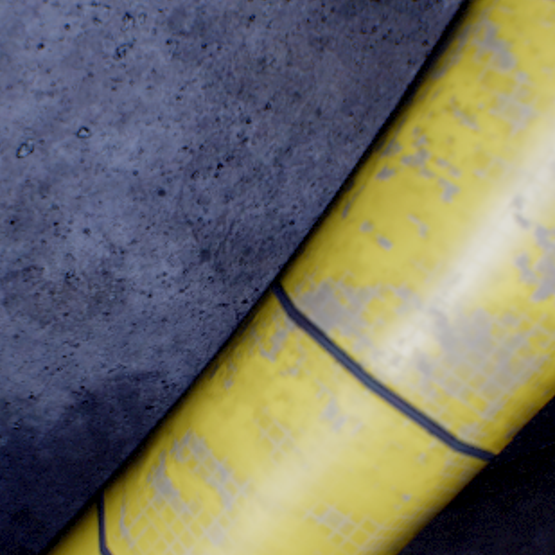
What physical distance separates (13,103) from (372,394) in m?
0.91

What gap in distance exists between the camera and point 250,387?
0.79 m

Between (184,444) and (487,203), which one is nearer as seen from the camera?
(487,203)

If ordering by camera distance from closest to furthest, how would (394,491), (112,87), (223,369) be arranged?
(394,491)
(223,369)
(112,87)

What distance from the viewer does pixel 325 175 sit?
121 cm

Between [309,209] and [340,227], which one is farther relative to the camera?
[309,209]

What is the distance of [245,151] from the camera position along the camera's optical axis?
119 centimetres

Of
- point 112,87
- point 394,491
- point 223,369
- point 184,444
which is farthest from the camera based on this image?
point 112,87

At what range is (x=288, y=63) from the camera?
1.17 meters

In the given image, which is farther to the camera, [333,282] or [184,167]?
[184,167]

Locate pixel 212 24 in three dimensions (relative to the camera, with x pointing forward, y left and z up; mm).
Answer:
(1150, 126, 455)

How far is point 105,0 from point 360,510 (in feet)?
3.28

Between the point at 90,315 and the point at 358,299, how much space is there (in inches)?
28.1

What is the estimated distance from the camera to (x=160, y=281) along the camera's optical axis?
4.05 feet

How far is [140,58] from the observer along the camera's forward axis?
115cm

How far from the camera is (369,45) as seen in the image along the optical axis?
46.8 inches

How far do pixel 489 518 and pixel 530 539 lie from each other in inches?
5.0

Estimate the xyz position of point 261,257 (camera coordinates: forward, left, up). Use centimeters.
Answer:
(123, 4, 3)

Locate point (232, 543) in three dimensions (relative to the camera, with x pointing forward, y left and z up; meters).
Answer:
(0.73, 0.06, -0.36)

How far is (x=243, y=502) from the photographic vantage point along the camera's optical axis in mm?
742

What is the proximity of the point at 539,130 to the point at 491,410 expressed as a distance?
33 cm

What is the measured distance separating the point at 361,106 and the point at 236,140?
0.83 ft

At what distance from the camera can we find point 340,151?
1206mm
